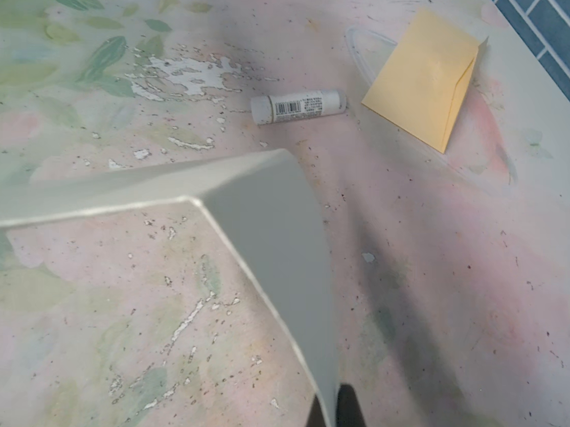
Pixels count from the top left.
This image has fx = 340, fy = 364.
Out of pixel column 422, row 27 and the white glue stick at pixel column 298, row 108, closest to the camera is the white glue stick at pixel column 298, row 108.
The depth at the yellow envelope at pixel column 420, row 85 is 418 millimetres.
Looking through the camera, pixel column 186, row 240 is about 304 millimetres away.
Pixel column 2, row 125 appears at a camera distance of 325 millimetres.
In the real scene, the yellow envelope at pixel column 420, row 85 and the white glue stick at pixel column 298, row 108 are separated by 181 millimetres, point to point.
